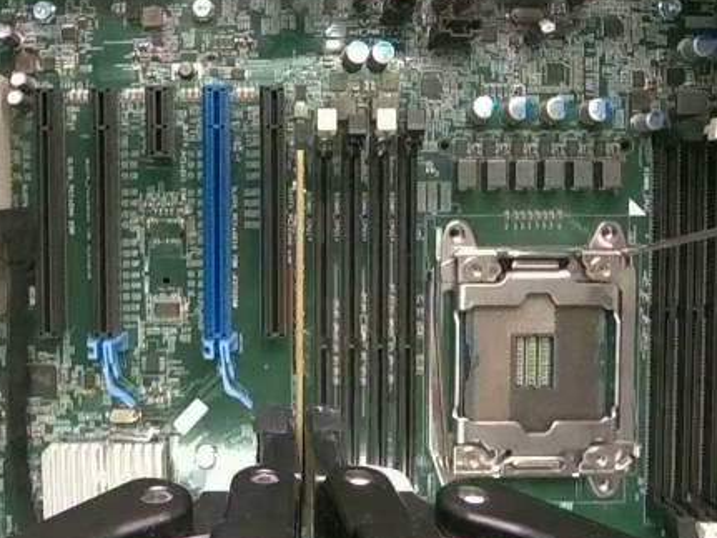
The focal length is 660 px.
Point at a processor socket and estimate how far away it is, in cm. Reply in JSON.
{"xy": [534, 325], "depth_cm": 24.1}
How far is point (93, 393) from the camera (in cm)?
24.7
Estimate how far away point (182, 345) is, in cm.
24.6
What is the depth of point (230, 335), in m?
0.238
